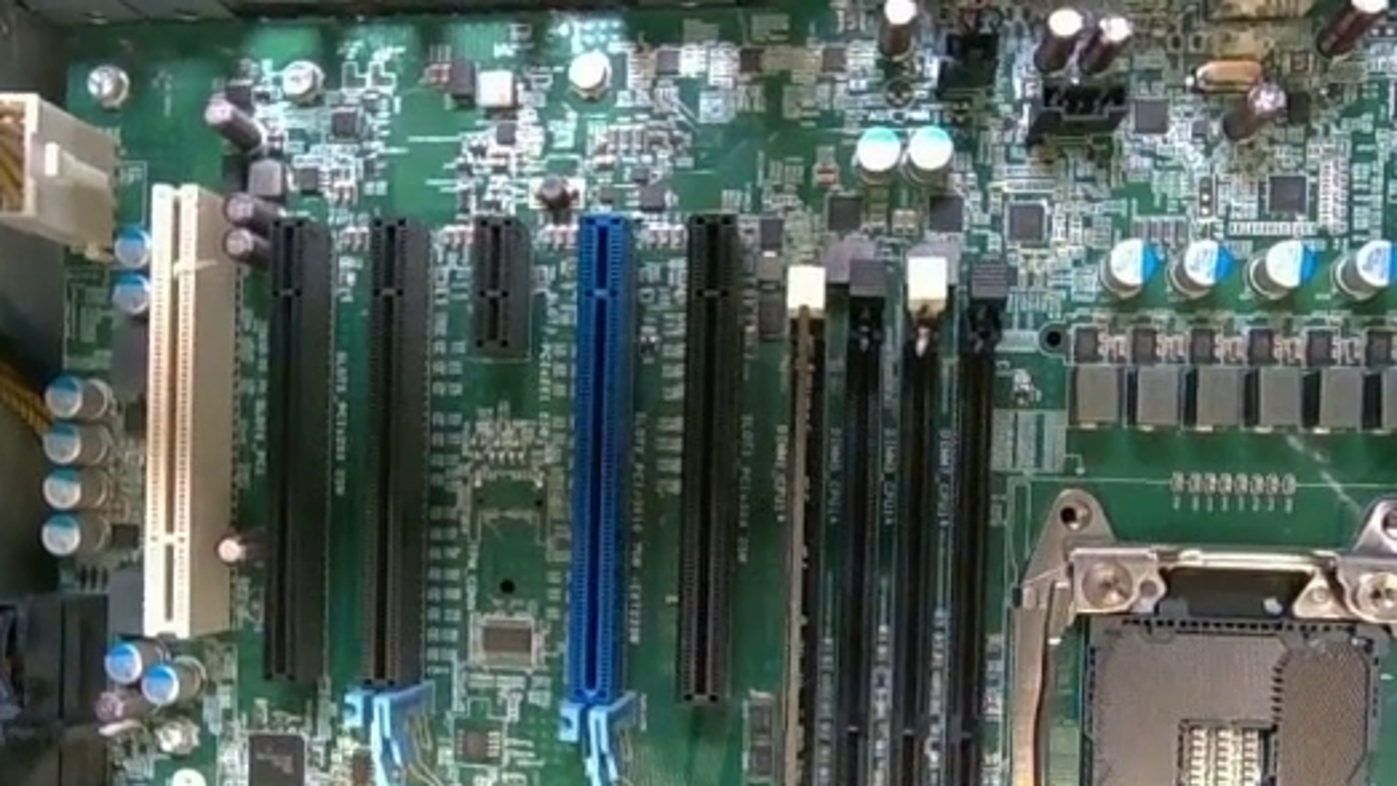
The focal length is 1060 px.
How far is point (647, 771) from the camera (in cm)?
20.4
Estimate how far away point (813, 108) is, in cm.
19.9
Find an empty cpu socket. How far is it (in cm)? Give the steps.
Location: (1235, 768)
Opposite edges: (1091, 773), (1358, 784)
Size in the image = sqrt((1358 - 1091)^2 + (784 - 773)^2) = 267 px
True size: about 4.7 cm
Distance from the camera = focal length * true size / size in the image = 1060 * 4.7 / 267 = 18.7 cm
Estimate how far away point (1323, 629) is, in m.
0.187
